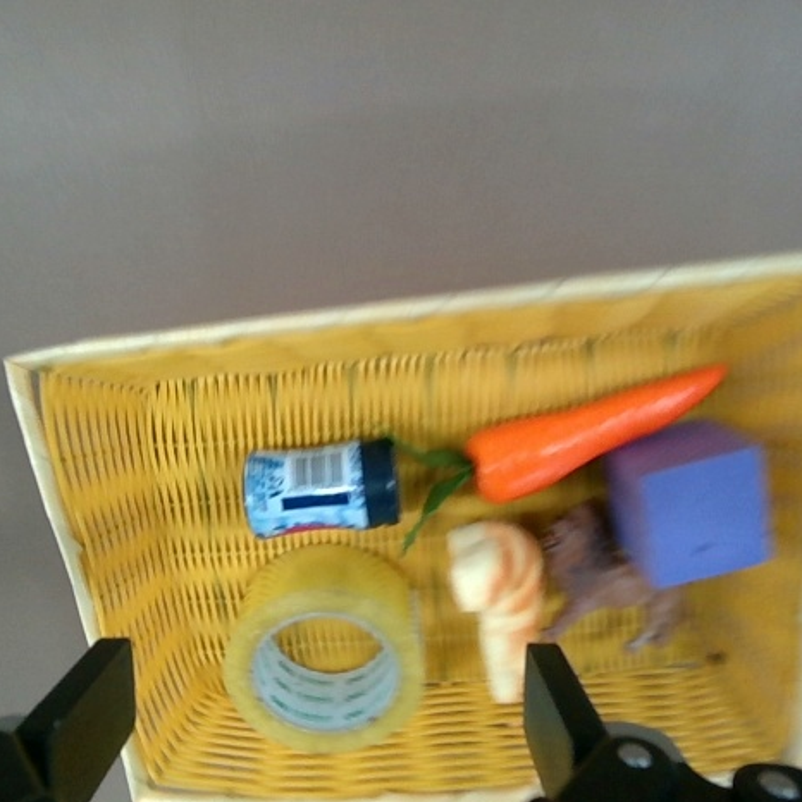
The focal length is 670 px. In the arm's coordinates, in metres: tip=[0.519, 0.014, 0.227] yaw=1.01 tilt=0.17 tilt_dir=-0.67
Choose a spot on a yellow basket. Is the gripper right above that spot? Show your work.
Yellow basket: pixel (427, 310)
Going straight down, the gripper lands at: (363, 416)
Offset right in the image ≈ 0.030 m
Offset up in the image ≈ 0.066 m
Image right, in the arm's axes = (cos(yaw), sin(yaw)) = (cos(1.01), sin(1.01)) = (0.532, 0.847)
Image up, in the arm's axes = (-sin(yaw), cos(yaw)) = (-0.847, 0.532)
Move = offset right * image right + offset up * image up = 0.030 * (0.532, 0.847) + 0.066 * (-0.847, 0.532) = (-0.040, 0.061) m
Target = tip + move = (0.519, 0.014) + (-0.040, 0.061) = (0.479, 0.075) m
Length of the move = sqrt((-0.040)^2 + 0.061^2) = 0.073 m
Lined up (within 0.02 m)? 0.073 >= 0.02, so no
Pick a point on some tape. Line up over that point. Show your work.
Tape: pixel (327, 666)
Going straight down, the gripper lands at: (363, 416)
Offset right in the image ≈ -0.026 m
Offset up in the image ≈ -0.166 m
Image right, in the arm's axes = (cos(yaw), sin(yaw)) = (cos(1.01), sin(1.01)) = (0.532, 0.847)
Image up, in the arm's axes = (-sin(yaw), cos(yaw)) = (-0.847, 0.532)
Move = offset right * image right + offset up * image up = -0.026 * (0.532, 0.847) + (-0.166) * (-0.847, 0.532) = (0.127, -0.110) m
Target = tip + move = (0.519, 0.014) + (0.127, -0.110) = (0.646, -0.096) m
Length of the move = sqrt(0.127^2 + (-0.110)^2) = 0.168 m
Lined up before moving (within 0.02 m)? 0.168 >= 0.02, so no
